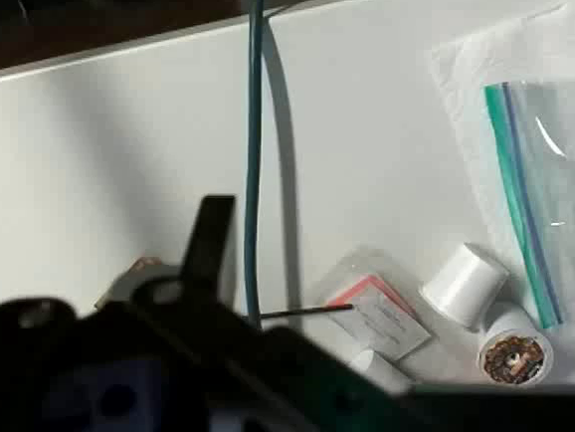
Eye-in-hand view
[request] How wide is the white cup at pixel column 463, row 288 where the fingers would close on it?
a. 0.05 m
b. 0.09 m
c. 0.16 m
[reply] a
